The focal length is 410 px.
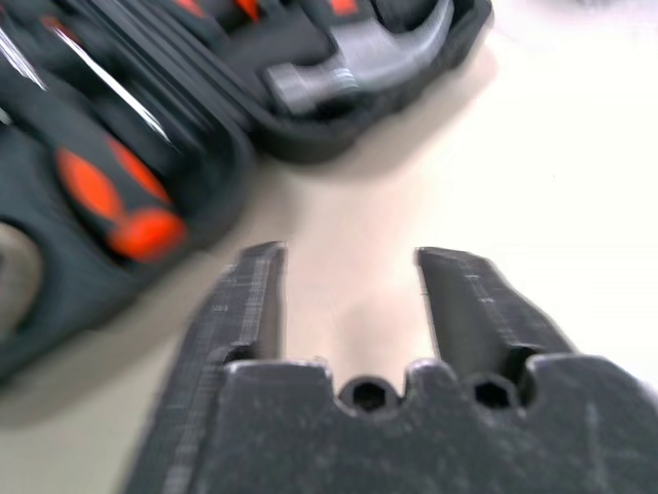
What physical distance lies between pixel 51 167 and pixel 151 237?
0.050m

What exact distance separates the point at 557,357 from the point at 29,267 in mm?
149

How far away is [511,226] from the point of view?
174 mm

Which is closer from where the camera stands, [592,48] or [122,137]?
[122,137]

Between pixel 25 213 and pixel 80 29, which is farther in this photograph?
pixel 80 29

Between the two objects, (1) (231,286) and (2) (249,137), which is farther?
(2) (249,137)

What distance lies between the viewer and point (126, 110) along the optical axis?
16.9cm

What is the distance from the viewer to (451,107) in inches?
8.17

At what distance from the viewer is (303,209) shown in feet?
0.567

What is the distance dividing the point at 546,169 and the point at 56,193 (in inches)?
8.11

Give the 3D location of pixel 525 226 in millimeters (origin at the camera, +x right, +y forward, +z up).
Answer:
(86, 175, 7)

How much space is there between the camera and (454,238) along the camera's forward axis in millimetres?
170

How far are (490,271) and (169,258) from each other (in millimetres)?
104

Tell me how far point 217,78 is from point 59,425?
0.139m

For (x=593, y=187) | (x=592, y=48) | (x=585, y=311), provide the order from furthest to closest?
(x=592, y=48) > (x=593, y=187) > (x=585, y=311)

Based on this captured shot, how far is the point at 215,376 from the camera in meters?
0.064

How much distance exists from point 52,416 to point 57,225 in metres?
0.063

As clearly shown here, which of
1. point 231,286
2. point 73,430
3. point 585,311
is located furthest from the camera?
point 585,311

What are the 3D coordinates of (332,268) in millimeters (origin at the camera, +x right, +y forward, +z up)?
(2, 160, -10)

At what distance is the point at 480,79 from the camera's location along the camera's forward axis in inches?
8.61

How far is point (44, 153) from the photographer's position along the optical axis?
14.9 cm

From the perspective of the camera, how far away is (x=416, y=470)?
0.152 ft

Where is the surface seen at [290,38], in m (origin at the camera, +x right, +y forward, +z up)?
(-0.017, 0.187, 0.095)
